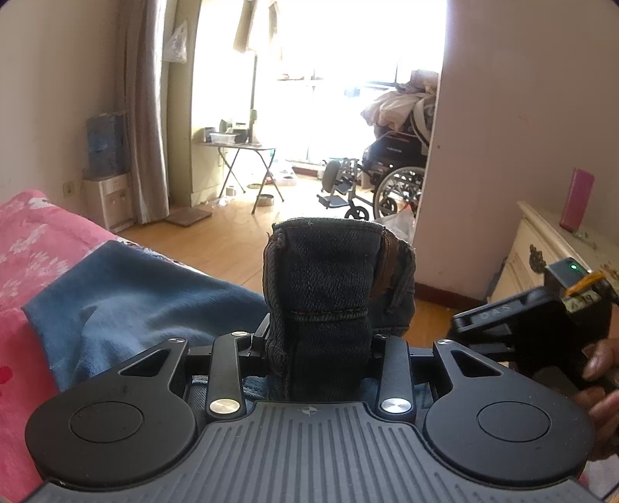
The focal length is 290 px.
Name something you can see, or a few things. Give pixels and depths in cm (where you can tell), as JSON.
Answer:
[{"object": "pink floral fleece blanket", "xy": [27, 247]}, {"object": "cream drawer chest", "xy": [541, 247], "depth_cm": 57.9}, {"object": "wheelchair", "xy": [387, 185], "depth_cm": 150.9}, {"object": "jeans", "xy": [325, 294], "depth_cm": 9.2}]

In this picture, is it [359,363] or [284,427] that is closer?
[284,427]

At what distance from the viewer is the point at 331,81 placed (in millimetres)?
2420

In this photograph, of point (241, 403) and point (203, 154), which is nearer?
point (241, 403)

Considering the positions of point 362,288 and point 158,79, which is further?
point 158,79

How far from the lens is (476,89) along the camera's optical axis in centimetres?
76.7

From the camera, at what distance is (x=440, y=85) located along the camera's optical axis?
82.8 centimetres

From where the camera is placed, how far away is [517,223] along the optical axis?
87.5cm

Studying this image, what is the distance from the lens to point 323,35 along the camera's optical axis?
214.2cm

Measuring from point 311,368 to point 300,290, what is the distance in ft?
0.093

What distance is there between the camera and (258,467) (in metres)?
0.045

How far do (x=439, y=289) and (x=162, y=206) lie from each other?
5.299 feet

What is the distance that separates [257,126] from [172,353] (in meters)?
1.917

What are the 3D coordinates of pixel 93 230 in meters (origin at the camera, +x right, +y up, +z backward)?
(-0.416, 0.047, -0.449)

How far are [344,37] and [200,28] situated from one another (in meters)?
1.361

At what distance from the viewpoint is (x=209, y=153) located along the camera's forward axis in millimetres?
1901

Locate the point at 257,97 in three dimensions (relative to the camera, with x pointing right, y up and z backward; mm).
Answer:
(-432, 1316, -2167)

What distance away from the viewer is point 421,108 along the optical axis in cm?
114.8
